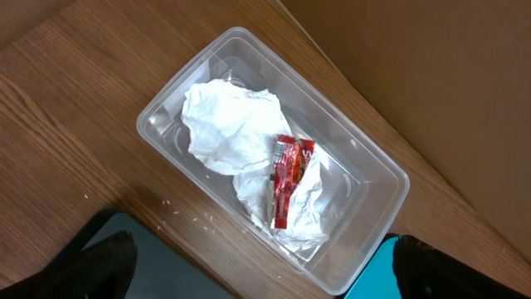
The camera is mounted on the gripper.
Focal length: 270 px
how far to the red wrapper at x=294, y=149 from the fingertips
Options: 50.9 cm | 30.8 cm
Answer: 30.8 cm
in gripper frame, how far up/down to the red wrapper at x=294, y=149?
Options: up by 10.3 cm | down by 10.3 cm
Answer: down by 10.3 cm
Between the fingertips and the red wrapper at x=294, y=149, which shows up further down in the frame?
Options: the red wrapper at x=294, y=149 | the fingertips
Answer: the fingertips
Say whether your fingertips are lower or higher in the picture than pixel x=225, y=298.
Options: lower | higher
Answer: higher
